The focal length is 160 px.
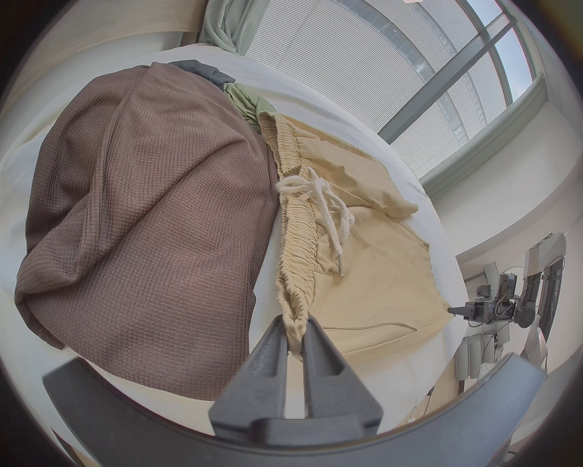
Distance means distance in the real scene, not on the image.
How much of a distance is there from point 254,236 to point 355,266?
0.431ft

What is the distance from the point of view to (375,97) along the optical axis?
927 mm

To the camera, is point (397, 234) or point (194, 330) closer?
point (194, 330)

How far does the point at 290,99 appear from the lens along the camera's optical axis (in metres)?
0.396

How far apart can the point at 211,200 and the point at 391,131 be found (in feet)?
5.270

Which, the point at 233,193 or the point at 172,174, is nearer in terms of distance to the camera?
the point at 172,174

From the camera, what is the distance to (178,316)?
0.074 metres

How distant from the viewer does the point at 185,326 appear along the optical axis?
0.242 feet

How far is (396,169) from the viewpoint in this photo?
665 millimetres

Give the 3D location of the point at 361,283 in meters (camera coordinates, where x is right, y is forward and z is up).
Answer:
(0.089, 0.183, -0.063)

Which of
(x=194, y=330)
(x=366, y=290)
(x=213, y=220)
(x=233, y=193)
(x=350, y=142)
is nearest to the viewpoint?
(x=194, y=330)

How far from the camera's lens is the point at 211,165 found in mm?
125

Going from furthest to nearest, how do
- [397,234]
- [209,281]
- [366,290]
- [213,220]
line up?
[397,234], [366,290], [213,220], [209,281]

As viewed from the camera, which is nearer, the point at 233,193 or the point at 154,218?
the point at 154,218

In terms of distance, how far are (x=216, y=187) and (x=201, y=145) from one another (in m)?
0.042

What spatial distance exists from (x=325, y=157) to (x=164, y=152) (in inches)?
7.27

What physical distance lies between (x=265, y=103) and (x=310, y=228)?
24.9cm

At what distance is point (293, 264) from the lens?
109 mm

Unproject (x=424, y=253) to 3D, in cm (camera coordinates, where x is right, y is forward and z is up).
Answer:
(38.5, 36.6, -5.8)

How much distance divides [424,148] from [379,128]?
1.693 feet

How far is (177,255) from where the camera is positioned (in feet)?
0.299

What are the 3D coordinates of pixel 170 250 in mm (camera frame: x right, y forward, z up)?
(-81, 90, -12)

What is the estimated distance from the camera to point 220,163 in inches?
5.21
